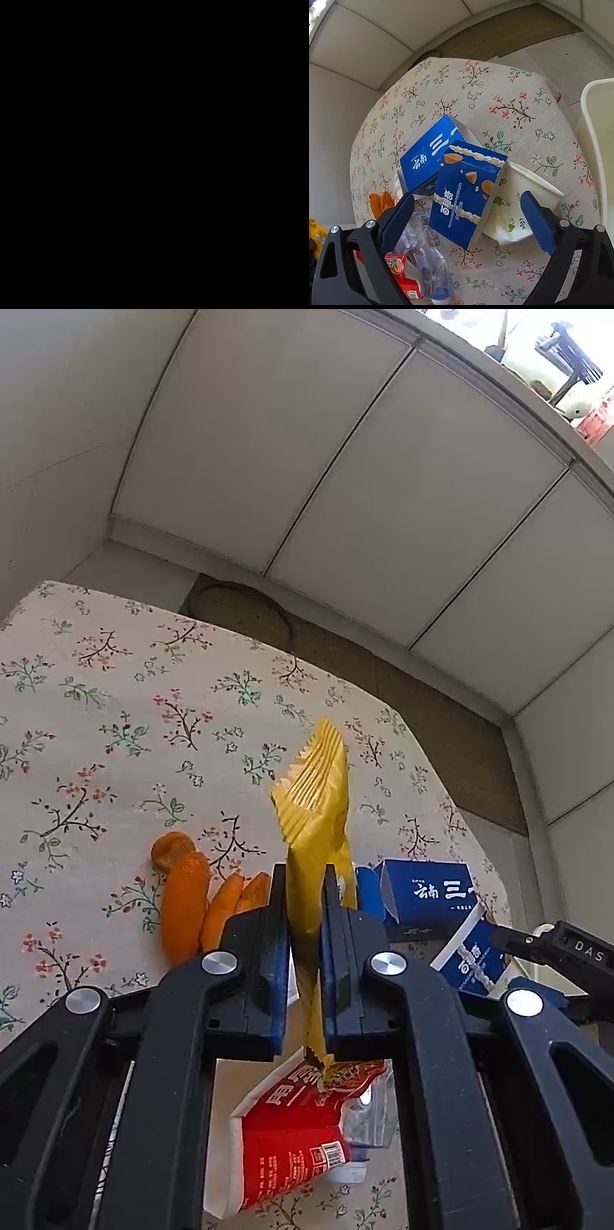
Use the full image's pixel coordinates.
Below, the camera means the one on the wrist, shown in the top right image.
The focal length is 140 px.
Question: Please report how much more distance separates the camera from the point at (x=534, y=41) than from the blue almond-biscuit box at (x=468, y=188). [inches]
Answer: Roughly 11.4 inches farther from the camera.

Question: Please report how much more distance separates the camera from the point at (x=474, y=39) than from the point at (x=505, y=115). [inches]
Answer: Roughly 15.6 inches farther from the camera.

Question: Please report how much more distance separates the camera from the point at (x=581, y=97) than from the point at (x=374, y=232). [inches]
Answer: Roughly 2.2 inches farther from the camera.

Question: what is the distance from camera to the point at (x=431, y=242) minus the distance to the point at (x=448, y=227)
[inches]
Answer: Roughly 0.8 inches farther from the camera.

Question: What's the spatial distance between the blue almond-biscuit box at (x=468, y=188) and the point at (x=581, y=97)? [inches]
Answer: 6.6 inches

